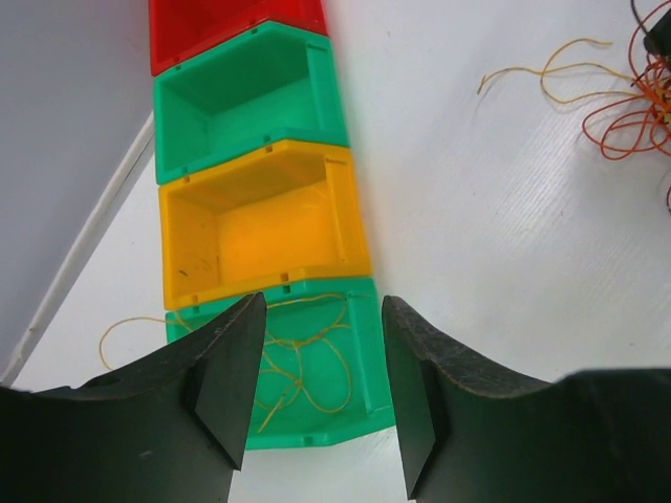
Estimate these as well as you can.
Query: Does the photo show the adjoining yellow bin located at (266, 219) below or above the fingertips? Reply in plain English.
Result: In the photo, the adjoining yellow bin located at (266, 219) is above the fingertips.
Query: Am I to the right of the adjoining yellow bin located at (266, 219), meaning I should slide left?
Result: yes
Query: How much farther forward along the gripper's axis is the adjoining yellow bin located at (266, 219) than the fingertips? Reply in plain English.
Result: The adjoining yellow bin located at (266, 219) lies ahead of the gripper tips, along the gripper axis, by 8.5 inches.
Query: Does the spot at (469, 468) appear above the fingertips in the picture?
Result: No.
